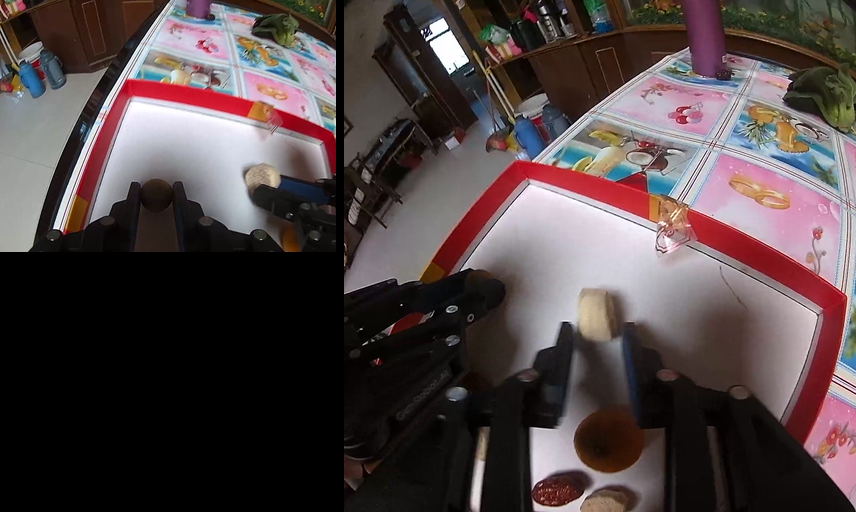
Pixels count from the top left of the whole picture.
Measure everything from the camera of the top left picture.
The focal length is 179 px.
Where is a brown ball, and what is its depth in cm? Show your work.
Pixel: (156, 195)
Edges: (156, 178), (156, 212)
Span in the image = 212 - 178 = 34 px
Real span ~ 2.3 cm
Depth = focal length * real span / span in the image = 179 * 2.3 / 34 = 12.1 cm
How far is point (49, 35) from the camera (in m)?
1.053
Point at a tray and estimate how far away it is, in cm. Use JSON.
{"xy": [186, 94], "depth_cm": 16.1}
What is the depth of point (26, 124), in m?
1.138
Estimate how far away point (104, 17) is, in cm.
105.2
